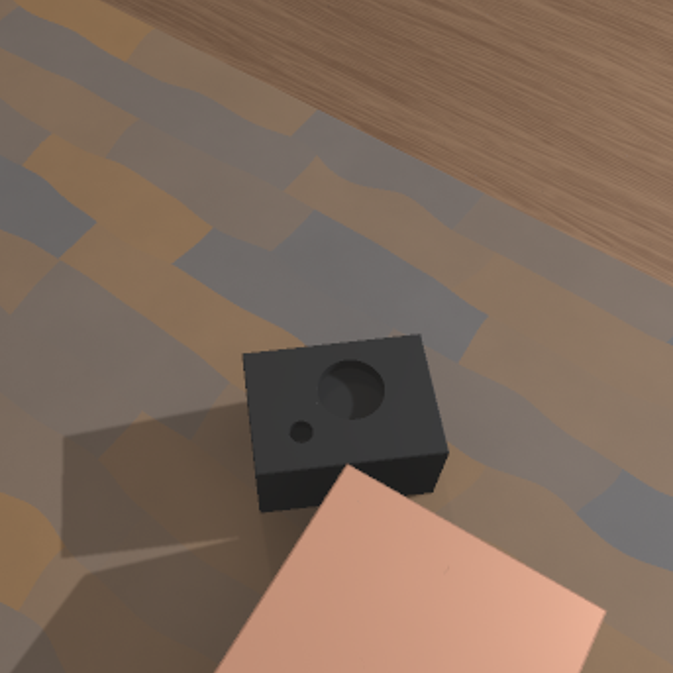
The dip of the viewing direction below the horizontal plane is 58°.
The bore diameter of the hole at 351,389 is 27 millimeters.
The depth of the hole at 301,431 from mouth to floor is 5 millimeters.
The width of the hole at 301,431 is 9 millimeters.
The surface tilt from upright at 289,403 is 90°.
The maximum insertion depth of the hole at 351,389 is 7 millimeters.
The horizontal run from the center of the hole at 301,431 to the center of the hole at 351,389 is 27 millimeters.
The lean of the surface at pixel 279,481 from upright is 1°.
